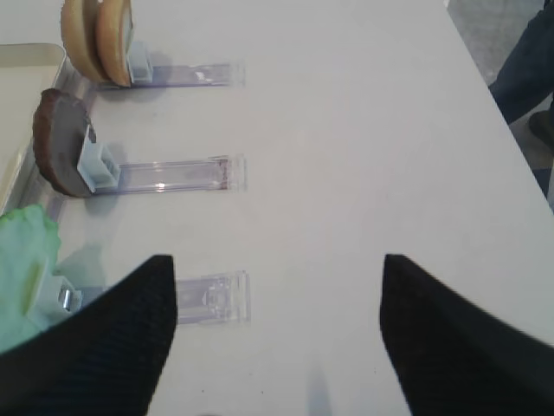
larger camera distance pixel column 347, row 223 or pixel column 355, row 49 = Pixel column 355, row 49.
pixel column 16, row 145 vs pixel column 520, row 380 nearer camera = Pixel column 520, row 380.
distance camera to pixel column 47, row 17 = 0.573 meters.
